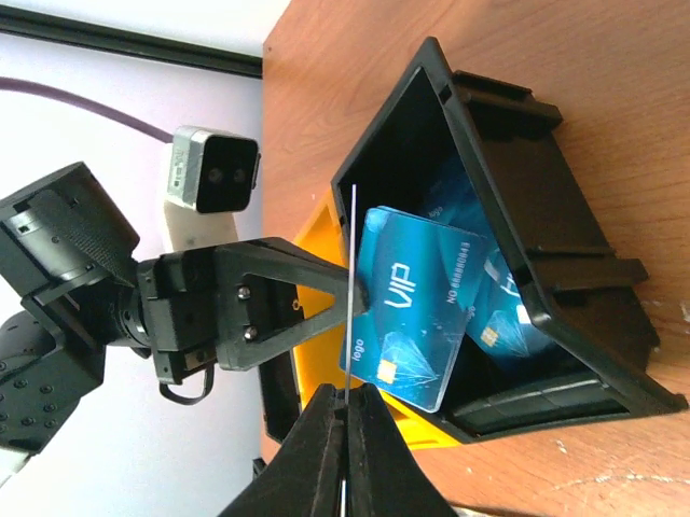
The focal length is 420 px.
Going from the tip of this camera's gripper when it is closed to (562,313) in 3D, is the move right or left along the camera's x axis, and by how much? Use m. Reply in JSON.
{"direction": "right", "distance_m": 0.073}

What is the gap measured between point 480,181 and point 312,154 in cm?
38.1

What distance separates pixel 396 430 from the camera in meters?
0.070

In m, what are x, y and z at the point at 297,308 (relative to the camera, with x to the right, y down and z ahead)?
(-0.028, 0.031, 0.248)

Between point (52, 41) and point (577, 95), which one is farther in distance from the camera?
point (52, 41)

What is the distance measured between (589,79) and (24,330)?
14.27 inches

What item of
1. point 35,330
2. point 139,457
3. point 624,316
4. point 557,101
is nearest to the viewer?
point 624,316

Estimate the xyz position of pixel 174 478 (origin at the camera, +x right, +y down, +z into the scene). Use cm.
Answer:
(-29.6, 38.6, 72.4)

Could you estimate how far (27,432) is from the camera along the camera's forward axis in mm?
258

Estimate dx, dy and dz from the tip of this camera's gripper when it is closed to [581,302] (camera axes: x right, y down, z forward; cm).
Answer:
(8.7, -1.5, 6.2)

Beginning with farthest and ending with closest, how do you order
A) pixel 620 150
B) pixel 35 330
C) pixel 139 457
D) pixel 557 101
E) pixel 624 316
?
pixel 139 457 → pixel 35 330 → pixel 557 101 → pixel 620 150 → pixel 624 316

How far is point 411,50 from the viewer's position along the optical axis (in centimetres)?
33.9

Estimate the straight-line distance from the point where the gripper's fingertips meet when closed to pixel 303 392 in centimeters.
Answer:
25.1

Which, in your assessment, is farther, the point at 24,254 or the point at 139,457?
the point at 139,457

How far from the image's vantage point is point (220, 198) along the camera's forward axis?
230 mm

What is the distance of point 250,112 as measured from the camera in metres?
0.776

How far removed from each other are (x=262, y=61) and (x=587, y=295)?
74.9cm

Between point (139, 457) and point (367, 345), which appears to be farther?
point (139, 457)

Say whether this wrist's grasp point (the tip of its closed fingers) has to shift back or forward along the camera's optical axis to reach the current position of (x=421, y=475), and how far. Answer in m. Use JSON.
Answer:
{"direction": "back", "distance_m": 0.038}

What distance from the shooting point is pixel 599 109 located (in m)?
0.202

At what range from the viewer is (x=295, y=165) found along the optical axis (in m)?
0.574

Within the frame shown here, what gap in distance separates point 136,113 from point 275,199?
285 millimetres

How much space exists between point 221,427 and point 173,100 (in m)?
0.581

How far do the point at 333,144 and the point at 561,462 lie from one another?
14.20 inches

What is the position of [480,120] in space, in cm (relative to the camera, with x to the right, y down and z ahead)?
(6.0, -6.0, 18.4)

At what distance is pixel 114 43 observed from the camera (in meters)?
0.665

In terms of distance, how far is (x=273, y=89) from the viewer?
661 millimetres
